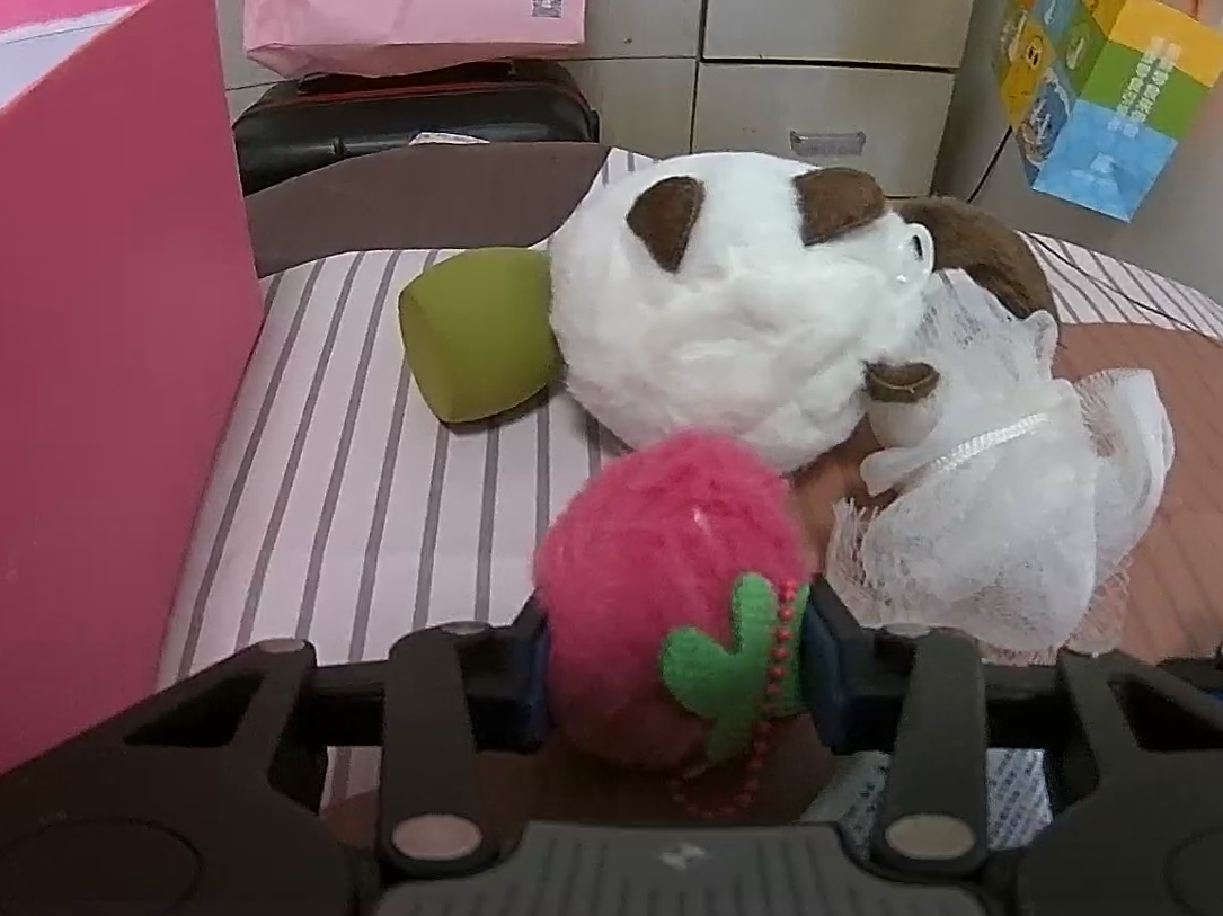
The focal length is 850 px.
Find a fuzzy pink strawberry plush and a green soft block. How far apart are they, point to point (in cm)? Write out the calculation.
Fuzzy pink strawberry plush: pixel (670, 594), depth ≈ 11.9 cm
Green soft block: pixel (484, 335), depth ≈ 19.0 cm
Offset across the image ≈ 6.1 cm
Depth offset = 19.0 − 11.9 = 7.1 cm
Distance = √(offset across the image² + depth offset²) = √(6.1² + 7.1²) = 9.4 cm
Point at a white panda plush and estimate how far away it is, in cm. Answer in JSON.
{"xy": [737, 301], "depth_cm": 15.9}
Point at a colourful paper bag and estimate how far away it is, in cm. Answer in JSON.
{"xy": [1109, 76], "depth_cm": 55.1}
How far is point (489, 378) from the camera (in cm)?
19.3
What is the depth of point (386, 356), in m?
0.225
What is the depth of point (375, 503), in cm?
18.5
